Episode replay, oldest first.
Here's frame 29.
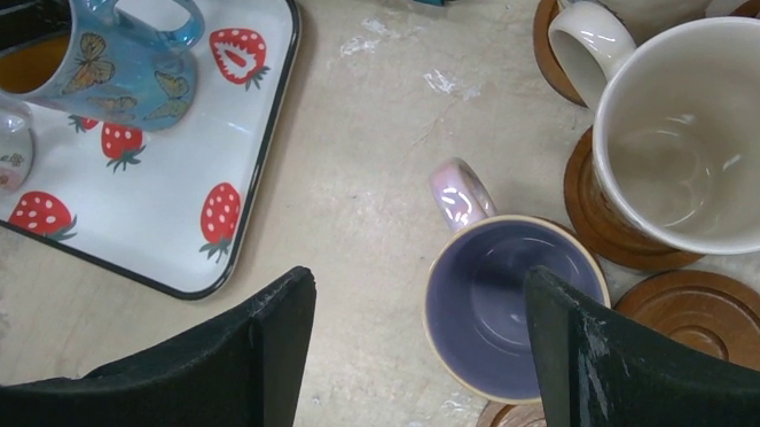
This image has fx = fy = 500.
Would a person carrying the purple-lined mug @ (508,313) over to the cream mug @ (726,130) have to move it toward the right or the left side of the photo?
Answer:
Right.
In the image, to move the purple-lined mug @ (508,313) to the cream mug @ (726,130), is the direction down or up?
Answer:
Up.
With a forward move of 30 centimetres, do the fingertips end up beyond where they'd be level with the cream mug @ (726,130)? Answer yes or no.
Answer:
Yes.
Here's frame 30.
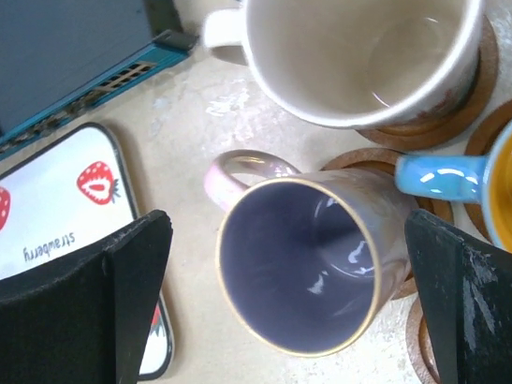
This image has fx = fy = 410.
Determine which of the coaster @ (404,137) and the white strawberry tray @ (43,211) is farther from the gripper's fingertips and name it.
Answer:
The white strawberry tray.
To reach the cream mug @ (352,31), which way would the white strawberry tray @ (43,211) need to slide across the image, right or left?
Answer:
Right.
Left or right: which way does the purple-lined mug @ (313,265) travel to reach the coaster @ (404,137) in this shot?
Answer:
Right.
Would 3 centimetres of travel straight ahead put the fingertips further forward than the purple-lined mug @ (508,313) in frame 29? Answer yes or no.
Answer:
No.
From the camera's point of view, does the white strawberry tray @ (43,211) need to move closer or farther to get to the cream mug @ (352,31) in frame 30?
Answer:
Closer.
